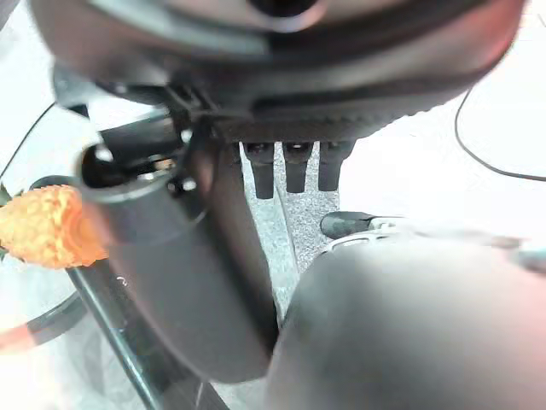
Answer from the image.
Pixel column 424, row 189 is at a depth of 55 cm.
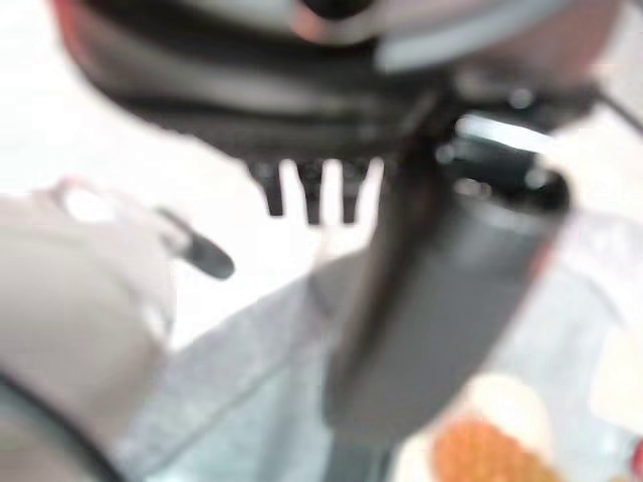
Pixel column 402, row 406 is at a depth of 8 cm.
